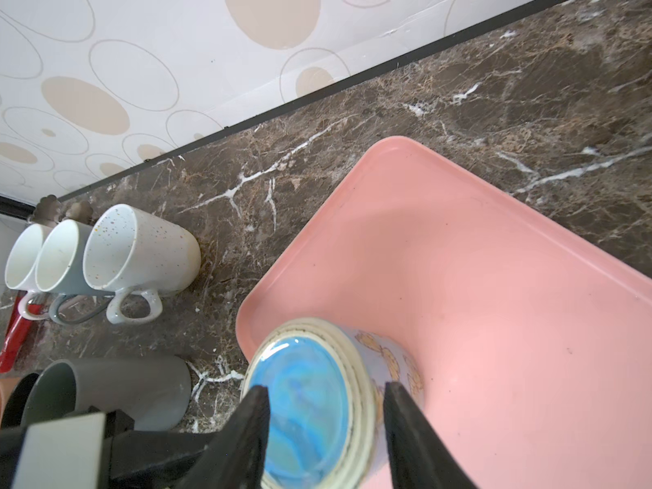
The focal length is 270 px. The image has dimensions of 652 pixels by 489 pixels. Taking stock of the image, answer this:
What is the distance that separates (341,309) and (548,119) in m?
0.25

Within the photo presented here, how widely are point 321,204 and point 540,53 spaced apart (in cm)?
25.1

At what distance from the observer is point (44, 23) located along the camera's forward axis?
12.21 inches

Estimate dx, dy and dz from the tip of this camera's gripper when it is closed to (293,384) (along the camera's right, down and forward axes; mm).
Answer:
(-16, 19, 50)

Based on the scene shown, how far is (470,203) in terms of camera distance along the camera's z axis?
0.24 meters

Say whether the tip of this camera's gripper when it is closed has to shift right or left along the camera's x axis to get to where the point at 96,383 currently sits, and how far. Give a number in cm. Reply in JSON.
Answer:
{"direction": "left", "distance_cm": 19.7}

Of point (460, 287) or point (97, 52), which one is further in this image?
point (97, 52)

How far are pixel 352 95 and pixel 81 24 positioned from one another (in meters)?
0.32

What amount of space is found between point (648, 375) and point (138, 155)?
2.281ft

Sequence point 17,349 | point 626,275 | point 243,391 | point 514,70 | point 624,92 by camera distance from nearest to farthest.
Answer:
point 243,391 < point 626,275 < point 624,92 < point 514,70 < point 17,349

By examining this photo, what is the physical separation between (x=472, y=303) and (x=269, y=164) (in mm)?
282

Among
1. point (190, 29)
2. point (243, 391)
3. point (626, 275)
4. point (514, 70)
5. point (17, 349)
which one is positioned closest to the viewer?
point (243, 391)

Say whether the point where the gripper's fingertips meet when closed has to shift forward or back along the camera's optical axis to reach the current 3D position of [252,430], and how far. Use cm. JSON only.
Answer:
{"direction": "back", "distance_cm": 1.7}

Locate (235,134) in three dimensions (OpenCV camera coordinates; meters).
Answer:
(-0.135, -0.153, 0.407)

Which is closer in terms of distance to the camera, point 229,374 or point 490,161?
point 490,161

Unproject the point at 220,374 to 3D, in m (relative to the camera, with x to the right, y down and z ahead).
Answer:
(-0.119, 0.137, 0.309)

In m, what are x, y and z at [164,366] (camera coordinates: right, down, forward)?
(-0.179, 0.128, 0.306)

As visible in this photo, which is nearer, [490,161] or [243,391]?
[243,391]

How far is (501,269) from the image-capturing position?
222 millimetres

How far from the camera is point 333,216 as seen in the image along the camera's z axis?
0.981ft

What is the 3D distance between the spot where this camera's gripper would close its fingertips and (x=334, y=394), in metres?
0.04

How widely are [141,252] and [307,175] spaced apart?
19.7 cm

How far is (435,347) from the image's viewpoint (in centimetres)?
22.7

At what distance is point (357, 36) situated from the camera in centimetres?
33.3

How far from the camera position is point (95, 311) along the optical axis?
0.39m

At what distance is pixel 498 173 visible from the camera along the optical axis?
24.5 cm

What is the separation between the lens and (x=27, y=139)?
470 mm
